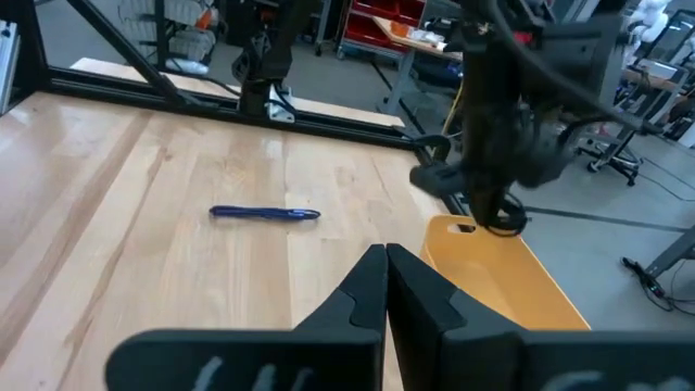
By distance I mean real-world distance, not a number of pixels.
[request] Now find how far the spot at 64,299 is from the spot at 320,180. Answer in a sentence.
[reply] Taking depth into account, the spot at 320,180 and the spot at 64,299 are 37.6 centimetres apart.
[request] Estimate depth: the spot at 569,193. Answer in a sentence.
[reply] In this image, the depth of the spot at 569,193 is roughly 296.4 centimetres.
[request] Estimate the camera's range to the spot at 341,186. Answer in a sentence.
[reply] The distance from the camera to the spot at 341,186 is 60.8 centimetres.
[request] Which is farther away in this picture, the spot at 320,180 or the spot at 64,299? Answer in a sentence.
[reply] From the camera's viewpoint, the farther of the spot at 320,180 and the spot at 64,299 is the spot at 320,180.
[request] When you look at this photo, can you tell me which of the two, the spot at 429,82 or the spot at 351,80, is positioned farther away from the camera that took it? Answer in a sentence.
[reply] Of the spot at 429,82 and the spot at 351,80, the camera is farther from the spot at 351,80.
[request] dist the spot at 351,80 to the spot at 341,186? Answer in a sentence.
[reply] The spot at 341,186 lies at a distance from the spot at 351,80 of about 345.2 centimetres.
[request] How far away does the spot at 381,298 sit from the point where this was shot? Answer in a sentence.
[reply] As far as I can tell, the spot at 381,298 is 7.0 centimetres from the camera.
